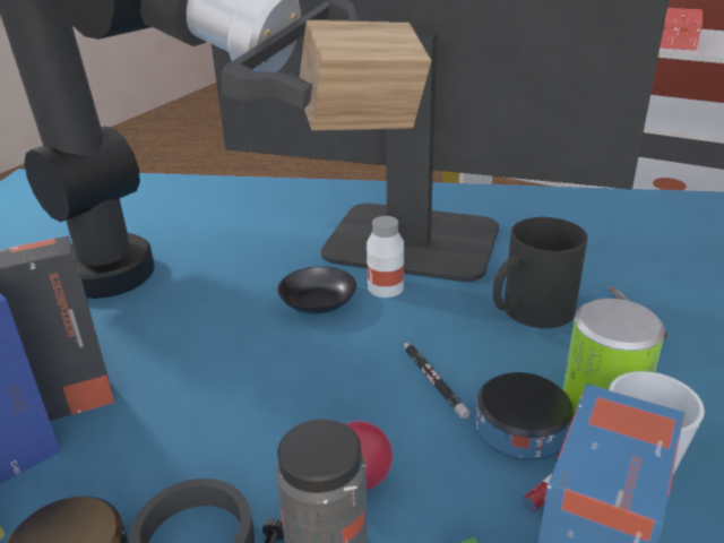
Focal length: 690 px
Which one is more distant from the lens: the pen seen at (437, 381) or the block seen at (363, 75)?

the pen

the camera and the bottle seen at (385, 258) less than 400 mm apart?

no

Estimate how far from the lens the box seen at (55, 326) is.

620 mm

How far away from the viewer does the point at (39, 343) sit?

621 mm

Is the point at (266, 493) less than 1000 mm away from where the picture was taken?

yes

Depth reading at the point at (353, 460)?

460 mm

